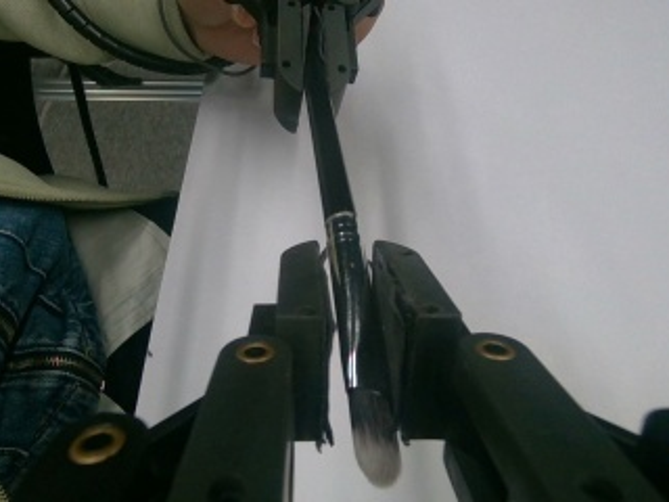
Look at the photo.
- lens-to-metal ferrule at 345,314 distance: 0.09 m
- the point at 387,51 or the point at 412,170 farther away: the point at 387,51
- farther from camera (the point at 569,358 vs the point at 571,220): the point at 571,220
- the point at 452,224-the point at 373,59 closer to camera: the point at 452,224
- the point at 398,208 camera distance: 0.28 m
